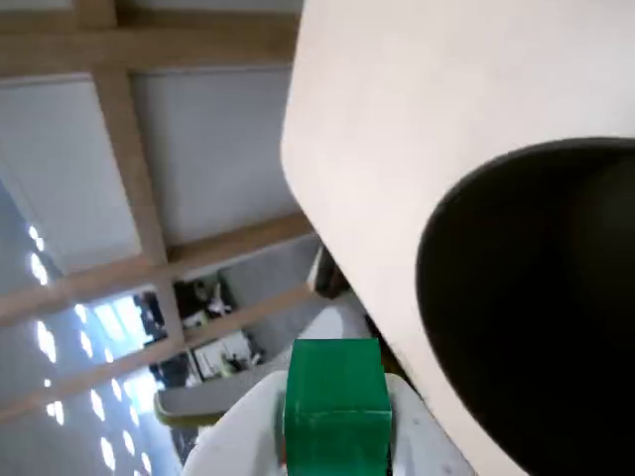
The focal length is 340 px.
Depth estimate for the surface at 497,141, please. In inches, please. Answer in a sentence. The range from the camera to the surface at 497,141 is 8.4 inches.
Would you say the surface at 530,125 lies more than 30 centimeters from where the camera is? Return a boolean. false
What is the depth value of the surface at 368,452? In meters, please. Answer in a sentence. The distance between the lens and the surface at 368,452 is 0.086 meters.
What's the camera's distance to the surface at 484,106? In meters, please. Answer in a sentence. The range from the camera to the surface at 484,106 is 0.214 meters.
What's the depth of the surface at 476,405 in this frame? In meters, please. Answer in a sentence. The surface at 476,405 sits 0.162 meters from the camera.
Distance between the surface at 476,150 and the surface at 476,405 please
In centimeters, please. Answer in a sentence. The real-world distance between the surface at 476,150 and the surface at 476,405 is approximately 15.7 centimeters.
